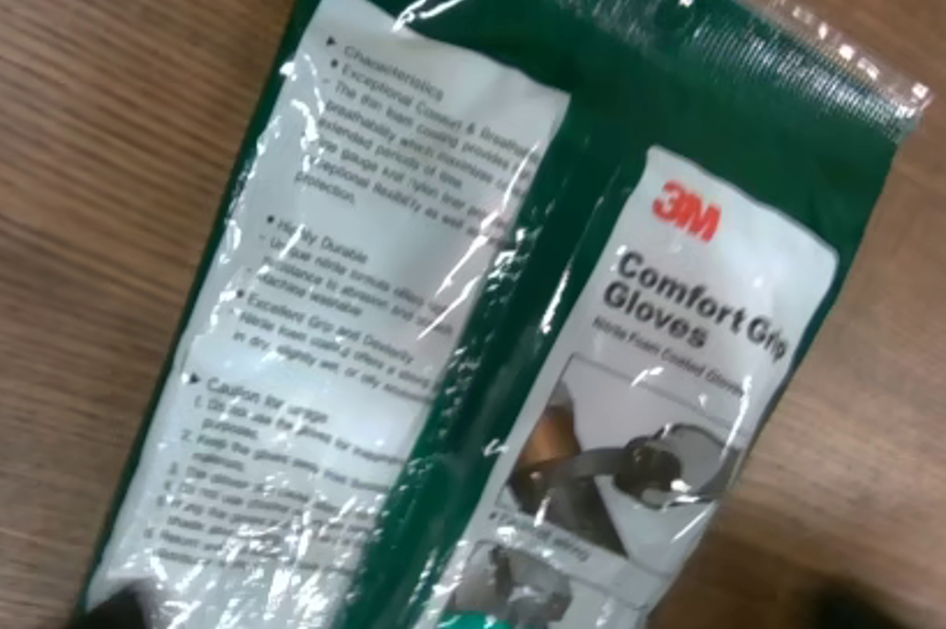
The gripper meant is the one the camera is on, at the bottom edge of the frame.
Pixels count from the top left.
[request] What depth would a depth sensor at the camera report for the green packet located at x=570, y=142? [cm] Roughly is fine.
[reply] 15 centimetres
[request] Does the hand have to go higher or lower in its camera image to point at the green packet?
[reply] up
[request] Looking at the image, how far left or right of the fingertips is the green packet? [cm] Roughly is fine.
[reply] 2 centimetres to the right
